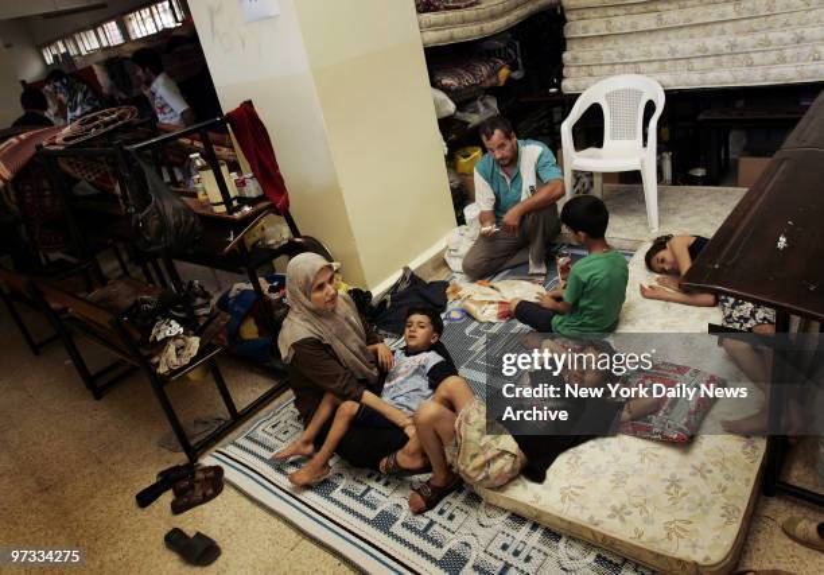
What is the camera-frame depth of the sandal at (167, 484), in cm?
247.3
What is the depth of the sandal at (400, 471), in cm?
211.5
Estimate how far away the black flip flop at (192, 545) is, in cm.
210.2
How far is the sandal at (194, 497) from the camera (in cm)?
236.8
